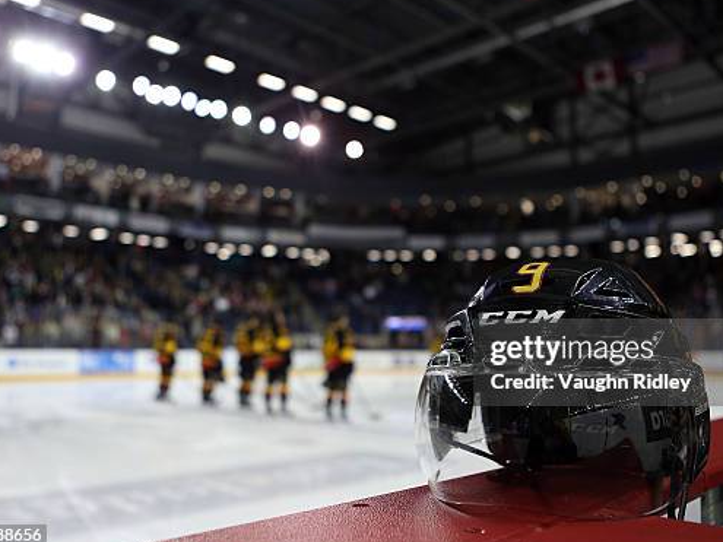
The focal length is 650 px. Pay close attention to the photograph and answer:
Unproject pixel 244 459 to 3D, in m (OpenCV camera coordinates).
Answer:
(-1.03, 1.67, 5.84)

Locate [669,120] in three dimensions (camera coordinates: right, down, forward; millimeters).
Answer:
(10516, -5134, 21747)

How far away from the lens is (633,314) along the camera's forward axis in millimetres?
1165

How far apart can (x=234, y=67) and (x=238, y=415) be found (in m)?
8.77

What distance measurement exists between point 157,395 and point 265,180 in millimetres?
11874

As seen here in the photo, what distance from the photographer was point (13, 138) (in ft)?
54.8

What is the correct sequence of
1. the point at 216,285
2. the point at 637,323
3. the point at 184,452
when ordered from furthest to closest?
1. the point at 216,285
2. the point at 184,452
3. the point at 637,323

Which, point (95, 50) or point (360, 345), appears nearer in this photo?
point (95, 50)

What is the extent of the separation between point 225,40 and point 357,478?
13797mm

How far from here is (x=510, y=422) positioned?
1.11 meters

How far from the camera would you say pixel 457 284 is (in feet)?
91.5

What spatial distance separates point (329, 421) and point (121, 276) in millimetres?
15149

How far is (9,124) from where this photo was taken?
16510 mm

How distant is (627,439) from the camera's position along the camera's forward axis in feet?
3.54

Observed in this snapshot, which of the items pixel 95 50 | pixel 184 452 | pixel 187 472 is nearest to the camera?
pixel 187 472

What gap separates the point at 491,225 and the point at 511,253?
147 cm

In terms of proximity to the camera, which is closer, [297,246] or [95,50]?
[95,50]

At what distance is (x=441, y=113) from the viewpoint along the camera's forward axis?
66.3 ft

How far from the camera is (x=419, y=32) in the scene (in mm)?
17060

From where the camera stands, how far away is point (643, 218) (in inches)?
864

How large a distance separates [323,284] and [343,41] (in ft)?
42.5

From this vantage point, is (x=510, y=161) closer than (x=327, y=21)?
No

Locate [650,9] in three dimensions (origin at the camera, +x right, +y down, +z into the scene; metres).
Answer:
(5.87, -5.31, 12.95)
